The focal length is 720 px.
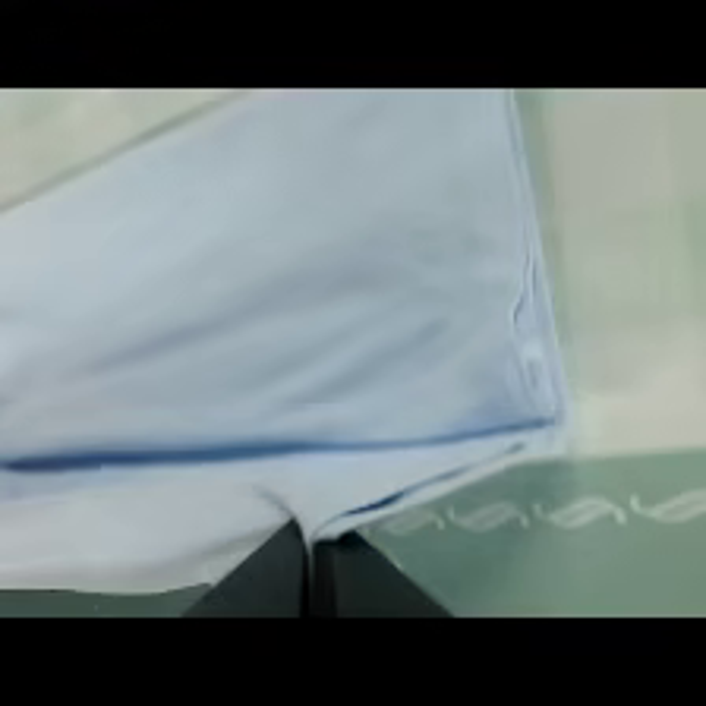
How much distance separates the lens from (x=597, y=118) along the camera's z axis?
253 millimetres

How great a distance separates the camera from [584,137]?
10.08 inches

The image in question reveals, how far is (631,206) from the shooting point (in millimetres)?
251

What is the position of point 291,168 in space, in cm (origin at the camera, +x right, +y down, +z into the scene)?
(-0.7, -9.9, 31.9)

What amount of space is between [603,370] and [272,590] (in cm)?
17.4

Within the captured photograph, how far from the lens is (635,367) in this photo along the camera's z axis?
25.8 cm

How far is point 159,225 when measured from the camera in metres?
0.362

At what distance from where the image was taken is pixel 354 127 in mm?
301

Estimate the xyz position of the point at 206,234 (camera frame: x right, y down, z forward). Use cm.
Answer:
(-4.8, -7.6, 34.8)

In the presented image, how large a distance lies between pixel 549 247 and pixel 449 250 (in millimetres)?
39

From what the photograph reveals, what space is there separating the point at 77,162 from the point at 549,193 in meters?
0.247

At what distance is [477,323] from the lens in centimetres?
28.8

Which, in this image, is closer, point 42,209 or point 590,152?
point 590,152

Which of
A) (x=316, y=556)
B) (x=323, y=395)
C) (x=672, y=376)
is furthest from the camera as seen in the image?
(x=323, y=395)

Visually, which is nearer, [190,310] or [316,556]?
[316,556]

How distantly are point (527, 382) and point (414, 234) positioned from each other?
7.5 cm

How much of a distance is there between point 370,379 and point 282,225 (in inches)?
3.17

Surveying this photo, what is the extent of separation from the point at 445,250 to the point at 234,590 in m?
0.190

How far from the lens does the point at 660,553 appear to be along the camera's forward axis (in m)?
0.262

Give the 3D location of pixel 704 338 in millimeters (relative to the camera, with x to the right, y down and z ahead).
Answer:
(135, -18, 246)

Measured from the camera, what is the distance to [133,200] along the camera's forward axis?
14.50 inches

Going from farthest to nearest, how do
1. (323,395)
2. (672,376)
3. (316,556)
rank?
(323,395) > (672,376) > (316,556)

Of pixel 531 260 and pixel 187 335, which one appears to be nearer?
pixel 531 260
